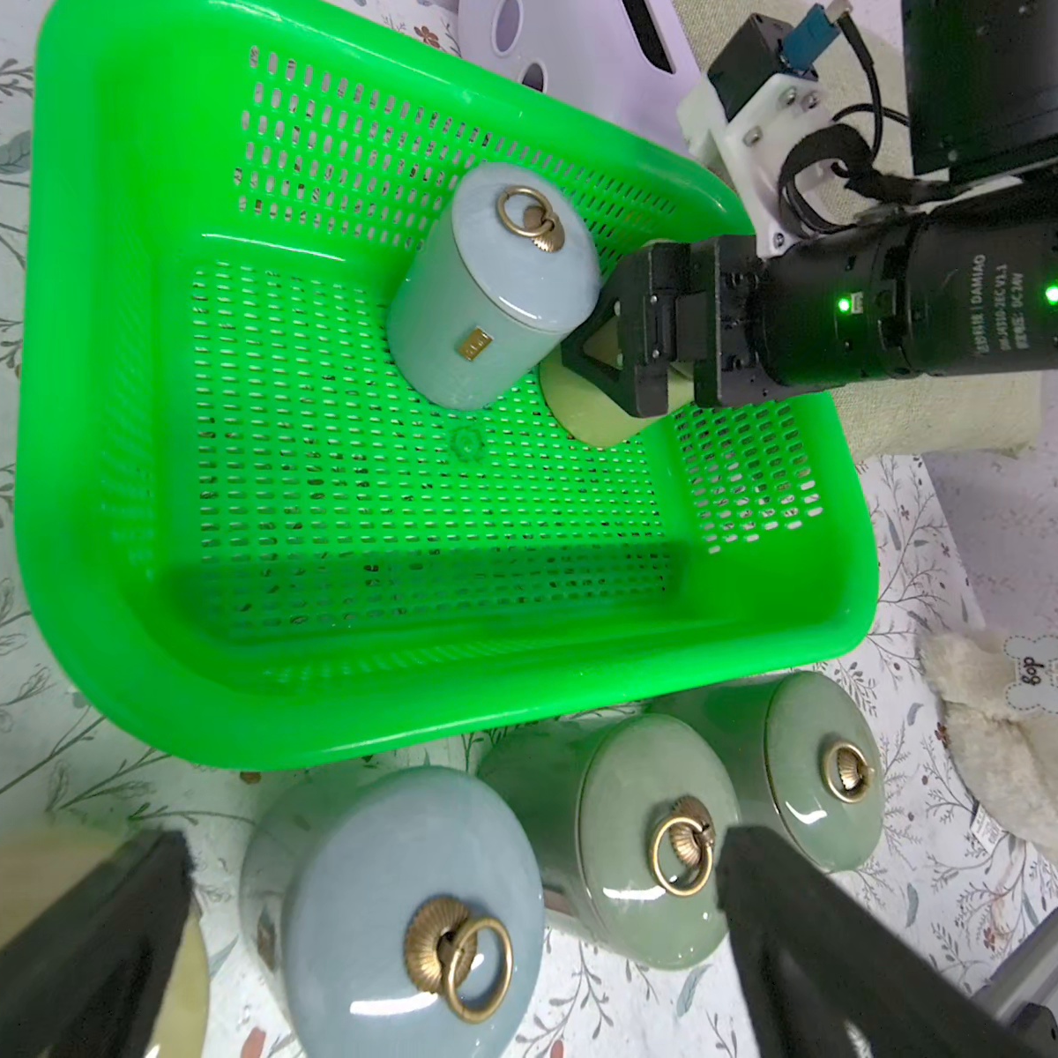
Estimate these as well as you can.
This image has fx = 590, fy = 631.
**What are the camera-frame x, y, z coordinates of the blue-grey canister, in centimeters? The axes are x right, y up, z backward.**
(0.9, 9.1, -25.1)

